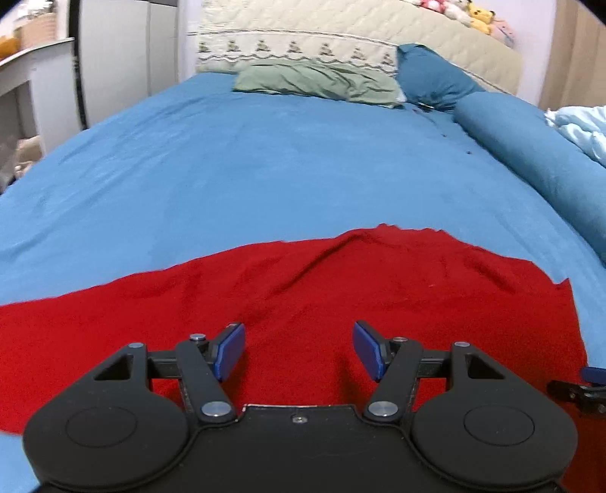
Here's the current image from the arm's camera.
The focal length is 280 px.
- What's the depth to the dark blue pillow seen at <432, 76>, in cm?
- Somewhere near 96.0 centimeters.
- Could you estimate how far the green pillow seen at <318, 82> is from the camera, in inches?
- Roughly 33.5 inches.
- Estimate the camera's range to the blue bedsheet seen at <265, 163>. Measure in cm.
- Around 40.6 centimeters.
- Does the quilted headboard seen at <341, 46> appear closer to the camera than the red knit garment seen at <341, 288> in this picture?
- No.
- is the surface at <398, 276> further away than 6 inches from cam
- Yes.
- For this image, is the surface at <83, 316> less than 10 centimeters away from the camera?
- No.
